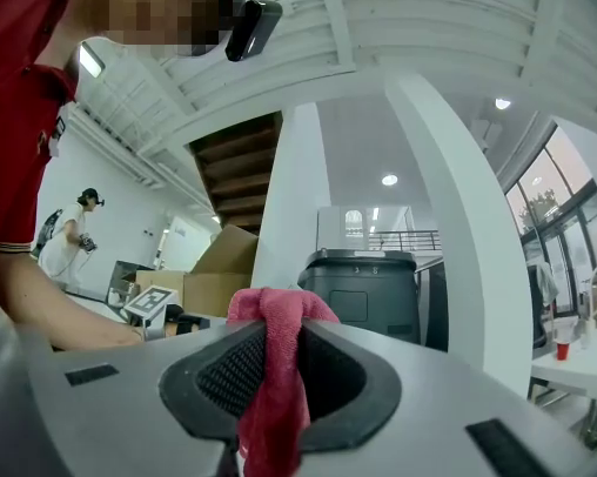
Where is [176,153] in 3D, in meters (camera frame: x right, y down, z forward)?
(-1.727, -1.217, 2.043)

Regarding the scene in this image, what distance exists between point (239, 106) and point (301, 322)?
1.959m

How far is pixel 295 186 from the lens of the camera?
1246mm

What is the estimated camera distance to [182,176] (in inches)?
108.99

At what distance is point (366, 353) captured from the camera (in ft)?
0.212

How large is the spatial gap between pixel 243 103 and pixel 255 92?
0.170 metres

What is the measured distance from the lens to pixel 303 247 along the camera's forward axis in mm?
1441

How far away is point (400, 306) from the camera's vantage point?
0.678 meters

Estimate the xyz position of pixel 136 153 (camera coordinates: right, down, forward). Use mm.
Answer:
(-2501, -1320, 1956)

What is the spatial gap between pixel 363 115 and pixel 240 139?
1629 millimetres

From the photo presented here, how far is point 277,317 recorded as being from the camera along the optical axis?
0.101m

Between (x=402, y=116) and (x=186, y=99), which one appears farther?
(x=186, y=99)

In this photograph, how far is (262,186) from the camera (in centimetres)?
217.8

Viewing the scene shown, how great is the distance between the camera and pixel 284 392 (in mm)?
91

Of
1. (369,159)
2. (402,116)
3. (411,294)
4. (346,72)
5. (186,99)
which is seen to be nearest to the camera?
(411,294)

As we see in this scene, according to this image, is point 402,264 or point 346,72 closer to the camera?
point 402,264

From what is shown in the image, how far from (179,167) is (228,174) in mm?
1157

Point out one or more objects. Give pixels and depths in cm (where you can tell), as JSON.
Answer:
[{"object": "cardboard box", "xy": [215, 270], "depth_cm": 80.1}, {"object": "cloth", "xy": [272, 401]}, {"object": "dark bin", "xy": [370, 286], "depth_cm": 72.1}]
